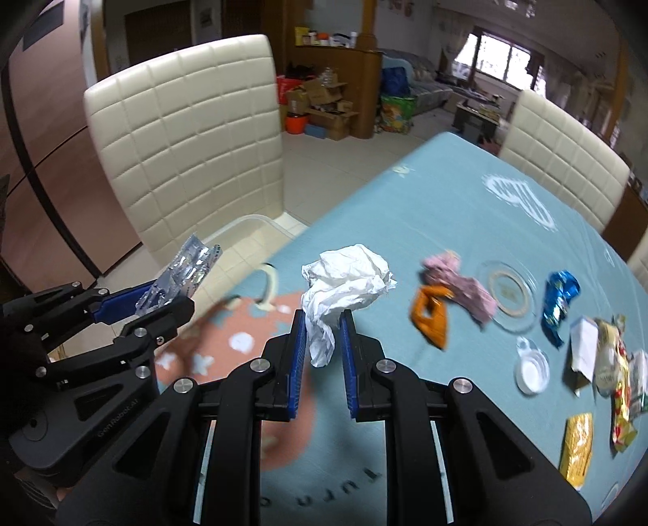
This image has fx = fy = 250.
**Can you tell if the spot at (254, 348) is more than 40 centimetres away from the camera? Write 1 for yes and 0 for no.**
0

**Can you tell if the spot at (174, 109) is more than 22 centimetres away from the camera? Write 1 for yes and 0 for no.**
1

**Can you tell if the spot at (393, 116) is more than 400 centimetres away from the camera? Write 1 for yes and 0 for no.**
0

**Can you tell if the spot at (213, 134) is more than 20 centimetres away from the camera? Write 1 for yes and 0 for no.**
1

